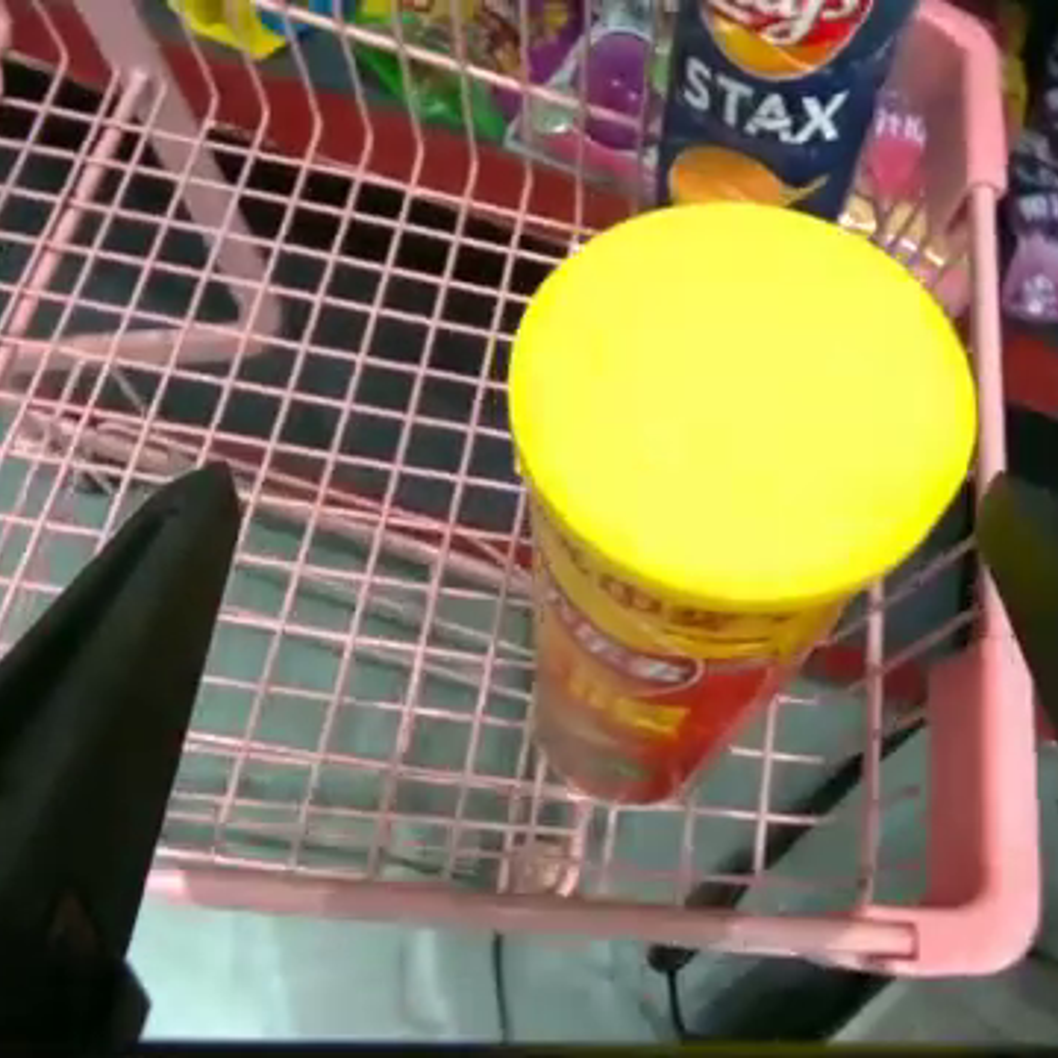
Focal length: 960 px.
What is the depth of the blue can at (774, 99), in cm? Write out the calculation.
Physical span ≈ 6.2 cm
Edges: (667, 88), (875, 110)
Span in the image = √((875 - 667)² + (110 - 88)²) = 209 px
Depth = focal length · physical span / span in the image = 960 · 6.2 / 209 = 28.5 cm
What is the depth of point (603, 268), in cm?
15.1
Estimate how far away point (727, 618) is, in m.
0.14
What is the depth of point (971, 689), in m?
0.24
